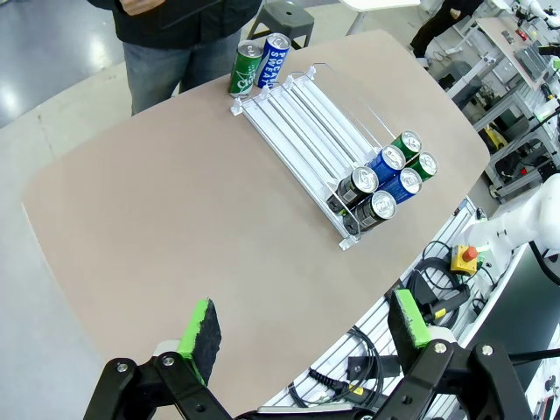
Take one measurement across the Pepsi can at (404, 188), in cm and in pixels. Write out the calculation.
Actual size: about 4.5 cm
Edges: (395, 177), (411, 196)
Size in pixels = sqrt((411 - 395)^2 + (196 - 177)^2) = 25 px
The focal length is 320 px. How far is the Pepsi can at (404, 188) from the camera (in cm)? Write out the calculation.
Depth = focal length * actual size / size in pixels = 320 * 4.5 / 25 = 57.6 cm
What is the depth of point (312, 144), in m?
0.677
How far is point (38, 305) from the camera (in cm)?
109.2
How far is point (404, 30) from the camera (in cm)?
272.4
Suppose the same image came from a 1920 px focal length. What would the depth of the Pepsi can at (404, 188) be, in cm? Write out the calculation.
Depth = focal length * actual size / size in pixels = 1920 * 4.5 / 25 = 345.6 cm
